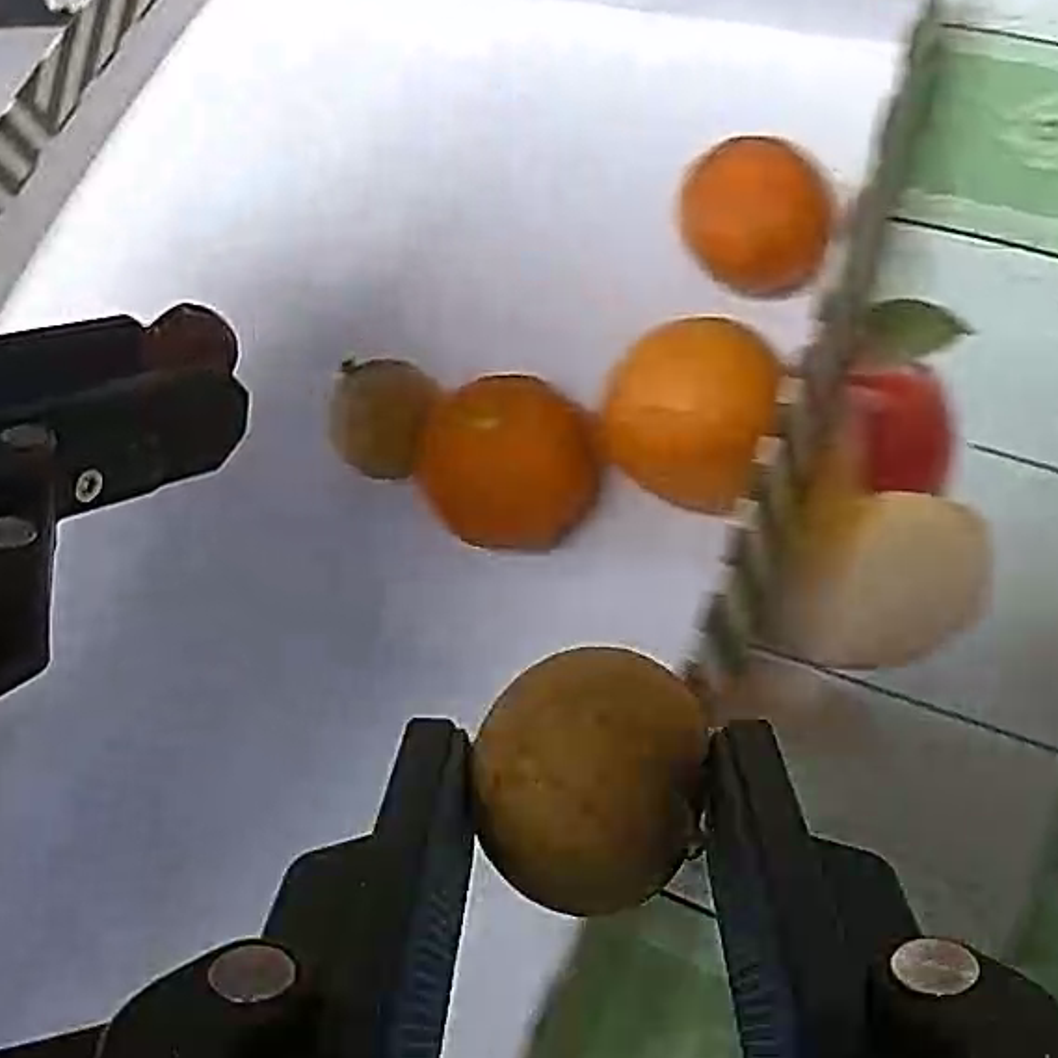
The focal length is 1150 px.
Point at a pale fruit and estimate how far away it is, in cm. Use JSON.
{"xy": [586, 770], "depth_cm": 10.6}
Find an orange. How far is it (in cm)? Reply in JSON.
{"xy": [504, 450], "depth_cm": 19.9}
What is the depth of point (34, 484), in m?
0.137
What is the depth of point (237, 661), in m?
0.222
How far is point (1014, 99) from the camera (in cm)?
23.4
